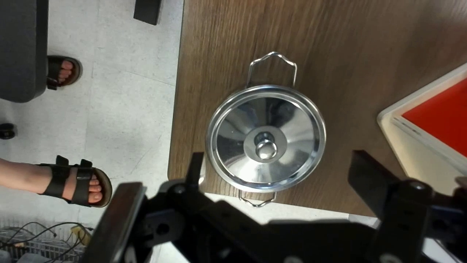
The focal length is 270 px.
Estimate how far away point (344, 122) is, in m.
0.241
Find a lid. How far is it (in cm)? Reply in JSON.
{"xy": [266, 135], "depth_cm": 21.1}
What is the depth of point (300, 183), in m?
0.270
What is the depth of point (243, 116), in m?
0.205
